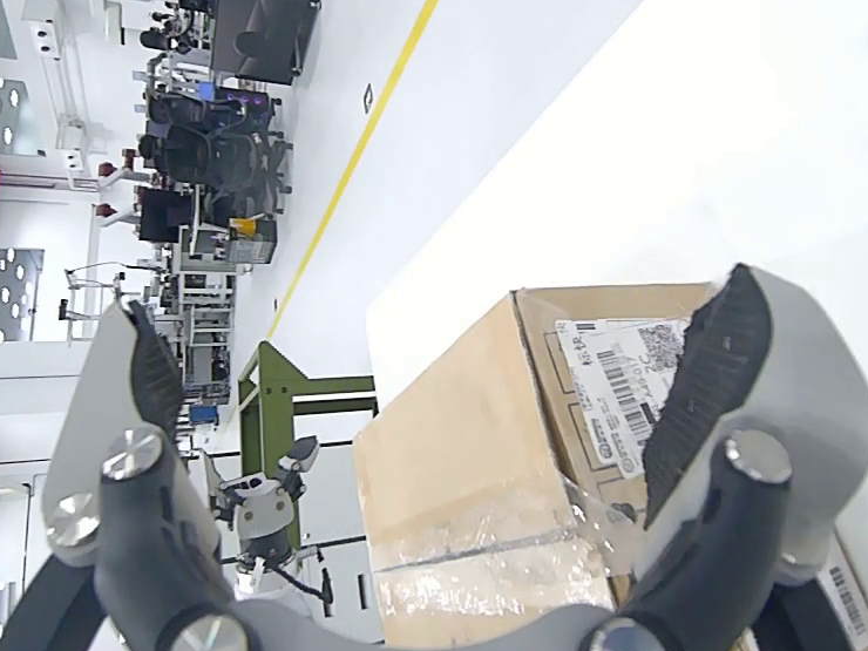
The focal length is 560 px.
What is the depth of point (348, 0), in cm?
318.3
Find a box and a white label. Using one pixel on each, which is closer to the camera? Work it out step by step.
Box: pixel (456, 499), depth ≈ 35.0 cm
White label: pixel (624, 365), depth ≈ 31.7 cm
Depths: 31.7 < 35.0
Answer: white label
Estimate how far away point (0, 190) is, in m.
5.95
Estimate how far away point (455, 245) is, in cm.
69.6
